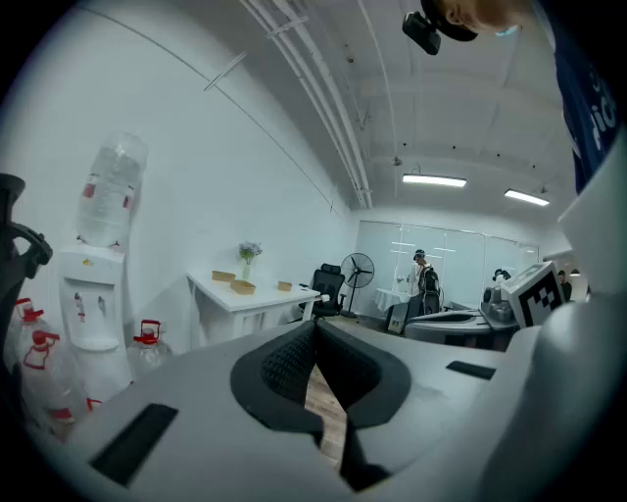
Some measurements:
Which is nearest the camera out of the containers seen at (242,287) and pixel (261,254)? Answer: the containers seen at (242,287)
The containers seen at (242,287) and pixel (261,254): distance (metres)? Answer: 0.74 meters
Report the depth value at pixel (356,226). Give it in metres. Answer: 4.02 meters
Depth to pixel (401,245), please. Give it in metres. Answer: 3.48 meters
Judging from the image, how far is pixel (358,235) from pixel (255,310) (metres)? Answer: 3.65 meters
